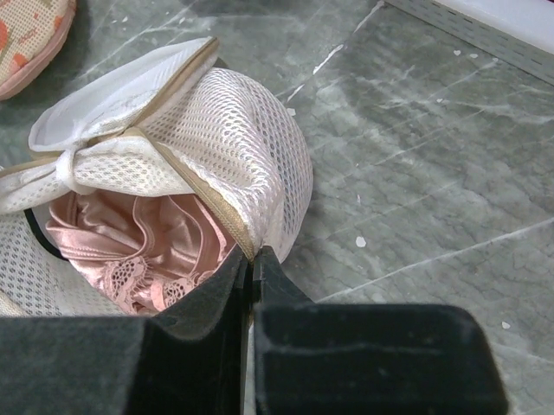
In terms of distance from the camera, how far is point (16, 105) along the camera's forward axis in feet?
1.287

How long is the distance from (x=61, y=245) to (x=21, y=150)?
0.787 ft

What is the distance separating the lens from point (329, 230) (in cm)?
26.6

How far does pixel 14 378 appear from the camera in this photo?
3.0 cm

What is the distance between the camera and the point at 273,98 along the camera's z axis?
0.221 metres

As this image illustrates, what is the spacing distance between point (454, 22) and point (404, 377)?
10.10 inches

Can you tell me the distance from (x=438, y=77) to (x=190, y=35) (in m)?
0.211

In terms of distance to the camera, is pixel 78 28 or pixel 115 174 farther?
pixel 78 28

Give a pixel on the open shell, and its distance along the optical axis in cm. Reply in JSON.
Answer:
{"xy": [242, 121], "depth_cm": 19.1}

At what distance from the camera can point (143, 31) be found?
13.77 inches

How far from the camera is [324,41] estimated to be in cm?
28.9

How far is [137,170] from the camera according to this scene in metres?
0.191

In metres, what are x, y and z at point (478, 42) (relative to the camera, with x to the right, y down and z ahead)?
(0.126, -0.103, 0.235)

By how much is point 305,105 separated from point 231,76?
8.4 centimetres

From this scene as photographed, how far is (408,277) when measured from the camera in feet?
0.806

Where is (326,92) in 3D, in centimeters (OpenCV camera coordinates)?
(3.7, -8.6, 28.2)

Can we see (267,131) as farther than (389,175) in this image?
No

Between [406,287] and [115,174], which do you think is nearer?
[115,174]

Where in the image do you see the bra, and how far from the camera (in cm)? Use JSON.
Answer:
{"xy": [129, 233], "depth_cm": 21.6}
